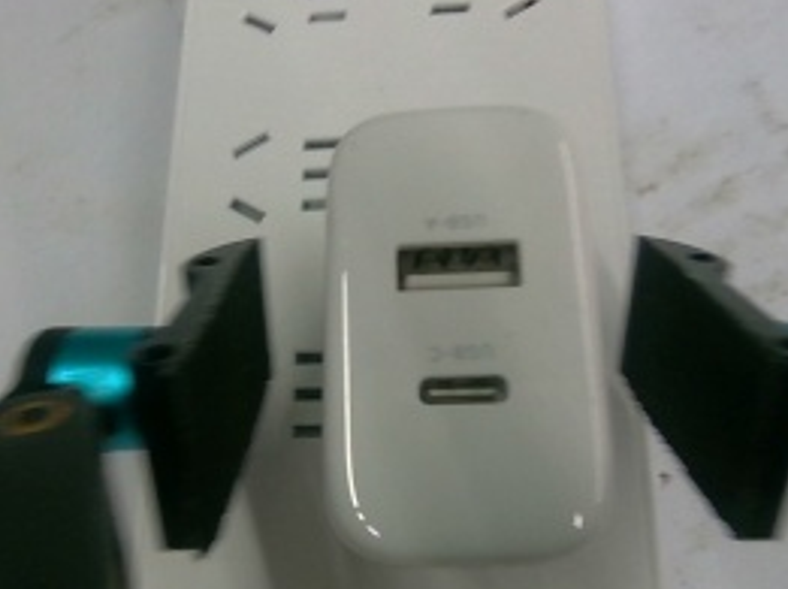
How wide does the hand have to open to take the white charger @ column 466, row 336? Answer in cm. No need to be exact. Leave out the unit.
4
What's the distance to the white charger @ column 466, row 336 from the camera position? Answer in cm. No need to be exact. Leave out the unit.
9
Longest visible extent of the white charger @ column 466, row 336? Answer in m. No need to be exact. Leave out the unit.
0.07
